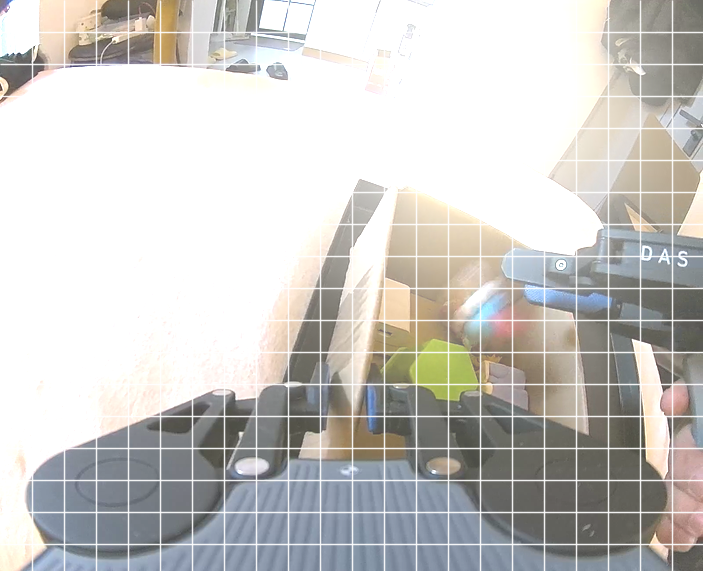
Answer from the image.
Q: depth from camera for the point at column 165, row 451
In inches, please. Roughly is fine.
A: ~2 in
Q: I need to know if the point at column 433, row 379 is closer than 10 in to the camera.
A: yes
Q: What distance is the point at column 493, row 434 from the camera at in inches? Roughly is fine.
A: ~3 in
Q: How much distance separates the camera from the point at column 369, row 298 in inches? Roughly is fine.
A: ~6 in
